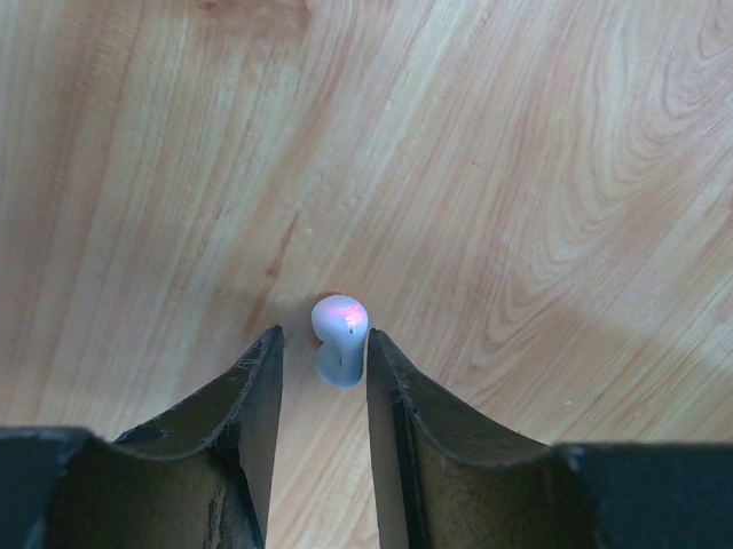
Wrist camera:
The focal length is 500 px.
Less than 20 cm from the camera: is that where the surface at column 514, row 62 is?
Yes

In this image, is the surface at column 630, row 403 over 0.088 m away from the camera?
Yes

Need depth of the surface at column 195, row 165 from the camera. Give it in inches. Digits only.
4.8

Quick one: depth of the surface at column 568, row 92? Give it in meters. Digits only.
0.139

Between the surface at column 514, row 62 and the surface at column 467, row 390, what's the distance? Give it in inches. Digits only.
4.3

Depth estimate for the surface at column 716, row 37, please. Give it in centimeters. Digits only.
14.3

